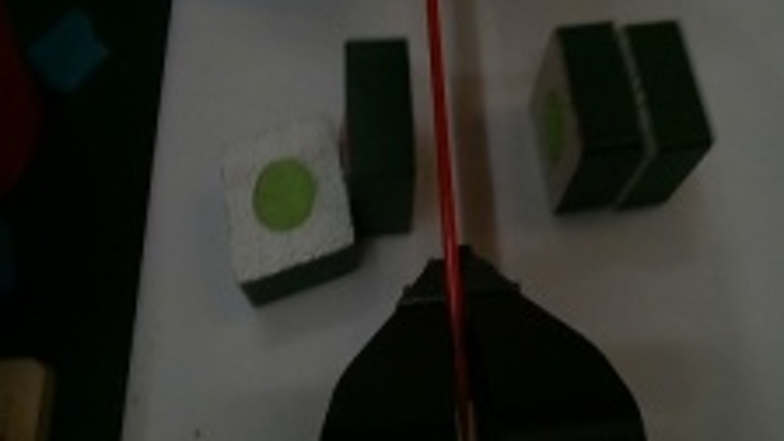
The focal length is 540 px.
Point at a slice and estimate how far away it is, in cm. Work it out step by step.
Position in the image: (376, 120)
Edge pixels: (348, 138), (414, 138)
Size in the image = 414 - 348 = 66 px
Real size ≈ 1.9 cm
Distance = focal length · real size / size in the image = 540 · 1.9 / 66 = 15.5 cm
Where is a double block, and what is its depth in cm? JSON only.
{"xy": [624, 113], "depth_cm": 16.1}
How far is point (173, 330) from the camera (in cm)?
16.9
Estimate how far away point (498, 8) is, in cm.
21.3
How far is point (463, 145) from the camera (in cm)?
19.4
